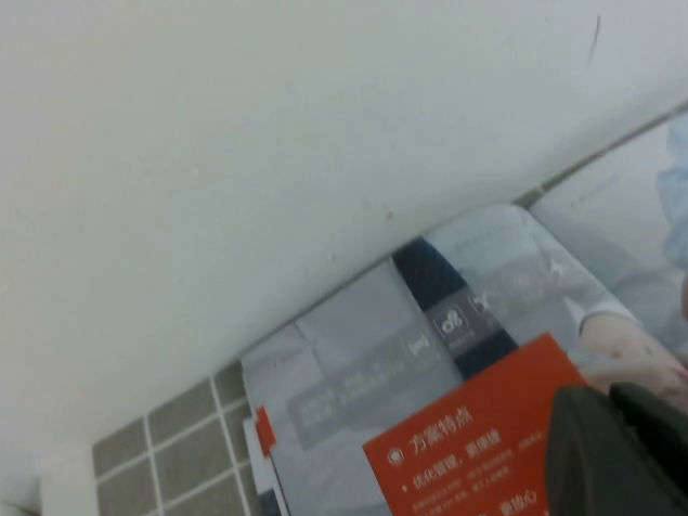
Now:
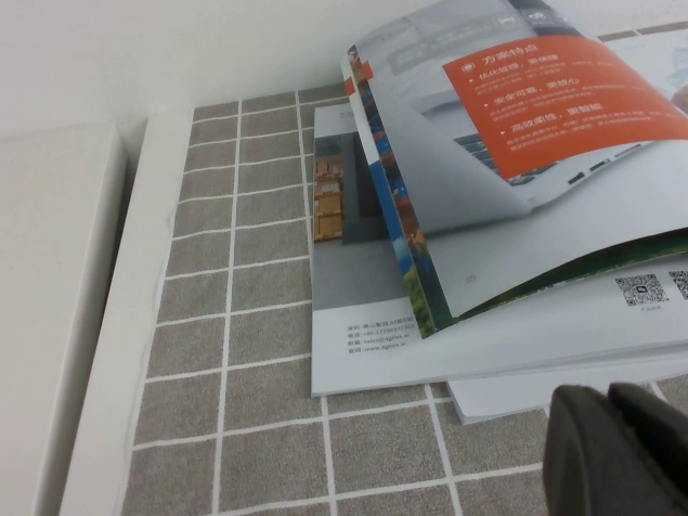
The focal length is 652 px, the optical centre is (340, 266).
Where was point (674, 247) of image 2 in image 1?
out of view
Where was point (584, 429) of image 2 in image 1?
on the gripper
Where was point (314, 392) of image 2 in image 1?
out of view
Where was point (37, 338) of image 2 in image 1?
out of view
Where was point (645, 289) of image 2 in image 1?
out of view
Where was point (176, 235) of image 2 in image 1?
out of view
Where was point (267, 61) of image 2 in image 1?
[159, 374]
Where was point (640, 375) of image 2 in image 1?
out of view
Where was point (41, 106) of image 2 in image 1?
out of view
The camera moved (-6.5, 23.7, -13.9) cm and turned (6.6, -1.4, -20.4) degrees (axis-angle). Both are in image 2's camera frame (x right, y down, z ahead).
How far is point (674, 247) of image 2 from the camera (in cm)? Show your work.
Same point in image 1: out of view, so can't triangulate
Depth: about 28.7 cm
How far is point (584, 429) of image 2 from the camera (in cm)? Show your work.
Same point in image 1: it moves with the camera, so can't triangulate
Depth: about 9.2 cm
